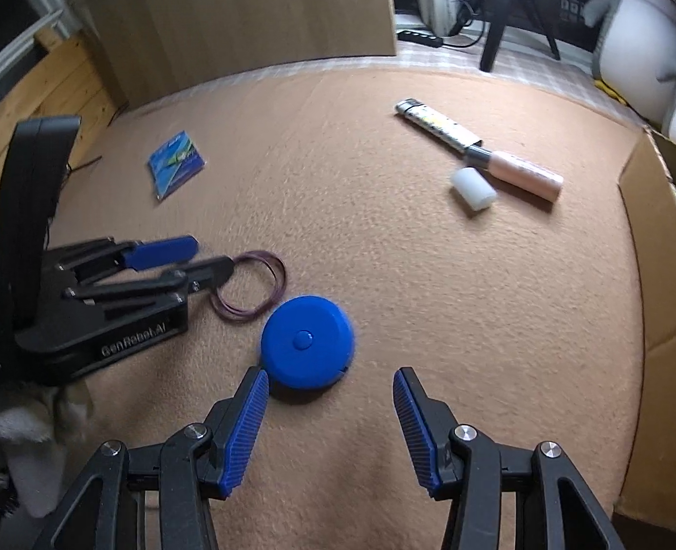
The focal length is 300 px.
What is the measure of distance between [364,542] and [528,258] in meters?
0.18

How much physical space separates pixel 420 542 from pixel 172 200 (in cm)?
32.7

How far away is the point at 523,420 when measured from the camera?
0.391ft

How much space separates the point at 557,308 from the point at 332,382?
13.5cm

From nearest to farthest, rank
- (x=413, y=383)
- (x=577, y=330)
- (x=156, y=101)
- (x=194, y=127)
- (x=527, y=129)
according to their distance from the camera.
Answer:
(x=413, y=383) < (x=577, y=330) < (x=527, y=129) < (x=194, y=127) < (x=156, y=101)

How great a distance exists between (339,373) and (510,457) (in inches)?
3.70

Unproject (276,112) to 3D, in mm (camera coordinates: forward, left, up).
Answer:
(282, 64, 173)

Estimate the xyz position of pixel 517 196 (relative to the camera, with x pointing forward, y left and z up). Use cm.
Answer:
(17.8, -12.5, 5.7)

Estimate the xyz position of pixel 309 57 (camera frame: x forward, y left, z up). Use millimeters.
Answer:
(340, 36, 306)

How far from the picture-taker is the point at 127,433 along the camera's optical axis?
0.16 meters

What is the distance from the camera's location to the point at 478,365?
0.452ft

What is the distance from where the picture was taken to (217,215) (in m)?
0.23

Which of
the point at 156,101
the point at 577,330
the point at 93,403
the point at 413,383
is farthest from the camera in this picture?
the point at 156,101

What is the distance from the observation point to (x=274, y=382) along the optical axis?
0.16 m

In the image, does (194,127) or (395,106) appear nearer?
(395,106)

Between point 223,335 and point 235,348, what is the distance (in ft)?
0.04

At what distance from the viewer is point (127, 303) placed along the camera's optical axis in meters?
0.11

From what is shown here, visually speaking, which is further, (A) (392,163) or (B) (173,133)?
(B) (173,133)

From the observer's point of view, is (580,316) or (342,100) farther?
(342,100)

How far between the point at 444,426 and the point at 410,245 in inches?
4.66

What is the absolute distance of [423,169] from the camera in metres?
0.20

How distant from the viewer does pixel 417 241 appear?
0.583 ft

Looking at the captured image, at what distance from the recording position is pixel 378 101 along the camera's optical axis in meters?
0.26
